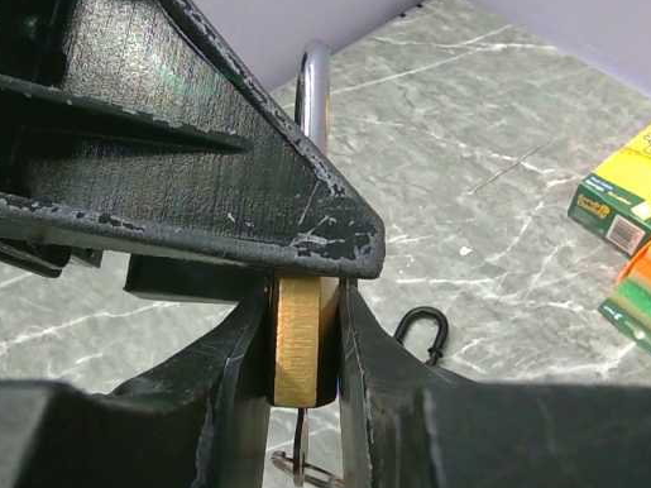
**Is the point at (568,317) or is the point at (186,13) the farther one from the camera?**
point at (568,317)

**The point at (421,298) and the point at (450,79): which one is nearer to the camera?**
point at (421,298)

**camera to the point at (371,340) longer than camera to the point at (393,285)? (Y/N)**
N

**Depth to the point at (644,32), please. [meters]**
0.484

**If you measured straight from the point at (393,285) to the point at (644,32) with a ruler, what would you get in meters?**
0.356

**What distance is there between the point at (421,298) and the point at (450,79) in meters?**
0.289

